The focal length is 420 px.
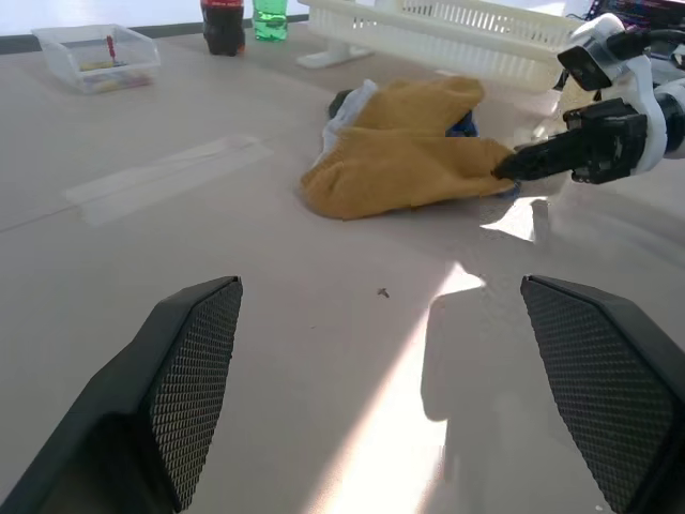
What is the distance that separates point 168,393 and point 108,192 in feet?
1.036

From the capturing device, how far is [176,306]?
0.076m

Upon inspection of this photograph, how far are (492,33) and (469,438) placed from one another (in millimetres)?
431

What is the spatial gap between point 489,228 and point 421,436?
0.649 ft

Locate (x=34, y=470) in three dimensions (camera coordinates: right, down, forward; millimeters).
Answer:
(-38, 26, 51)

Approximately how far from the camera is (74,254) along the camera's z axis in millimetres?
267

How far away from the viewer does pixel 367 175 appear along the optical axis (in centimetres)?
34.6

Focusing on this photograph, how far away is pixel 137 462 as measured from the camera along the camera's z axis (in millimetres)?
60

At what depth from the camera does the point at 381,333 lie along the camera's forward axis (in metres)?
0.241

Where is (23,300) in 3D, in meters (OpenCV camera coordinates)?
(-0.179, 0.022, 0.233)

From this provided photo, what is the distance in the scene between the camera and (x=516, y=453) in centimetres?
19.3

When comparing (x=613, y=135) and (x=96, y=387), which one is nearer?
(x=96, y=387)

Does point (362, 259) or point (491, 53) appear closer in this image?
point (362, 259)

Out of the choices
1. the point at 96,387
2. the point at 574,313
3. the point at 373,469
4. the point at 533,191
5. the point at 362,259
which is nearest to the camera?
the point at 96,387

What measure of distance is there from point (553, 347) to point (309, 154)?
35.8cm

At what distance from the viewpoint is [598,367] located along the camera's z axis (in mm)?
74

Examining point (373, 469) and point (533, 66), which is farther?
point (533, 66)

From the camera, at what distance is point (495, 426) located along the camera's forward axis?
0.203m

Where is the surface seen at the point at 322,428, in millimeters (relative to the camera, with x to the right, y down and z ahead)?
(-10, 77, 193)

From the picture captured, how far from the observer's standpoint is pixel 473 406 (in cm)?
21.1

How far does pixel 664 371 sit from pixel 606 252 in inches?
12.46

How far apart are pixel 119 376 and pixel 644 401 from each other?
3.07 inches

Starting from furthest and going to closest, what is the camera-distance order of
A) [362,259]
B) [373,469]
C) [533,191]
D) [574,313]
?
1. [533,191]
2. [362,259]
3. [373,469]
4. [574,313]
